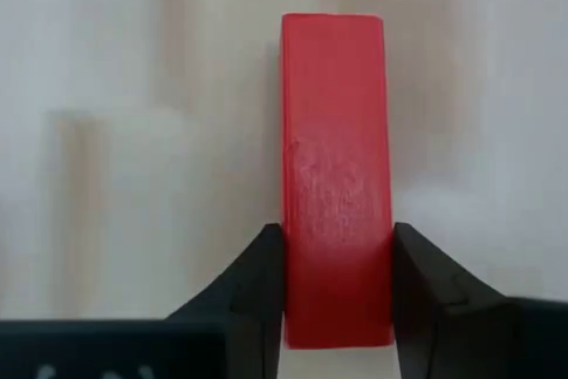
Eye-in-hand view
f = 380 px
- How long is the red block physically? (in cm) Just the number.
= 8.6
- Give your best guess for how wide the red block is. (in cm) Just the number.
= 2.7
